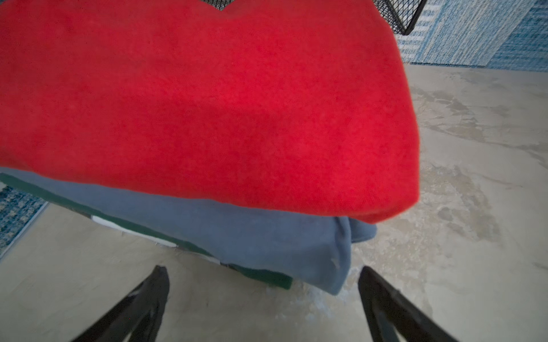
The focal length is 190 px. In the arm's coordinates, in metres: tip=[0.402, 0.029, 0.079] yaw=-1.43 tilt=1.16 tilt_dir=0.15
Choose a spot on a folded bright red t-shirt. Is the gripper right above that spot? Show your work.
Folded bright red t-shirt: at (207, 103)
Spot straight below the gripper: (263, 296)
Offset right in the image ~ -0.025 m
Offset up in the image ~ 0.058 m
Image right, in the arm's axes = (cos(yaw), sin(yaw)) = (cos(-1.43), sin(-1.43)) = (0.140, -0.990)
Image up, in the arm's axes = (-sin(yaw), cos(yaw)) = (0.990, 0.140)
Move = offset right * image right + offset up * image up = -0.025 * (0.140, -0.990) + 0.058 * (0.990, 0.140) = (0.054, 0.033) m
Target = tip + move = (0.402, 0.029) + (0.054, 0.033) = (0.456, 0.062) m
Length of the move = sqrt(0.054**2 + 0.033**2) = 0.063 m
Lined up (within 0.02 m)? 0.063 >= 0.02, so no
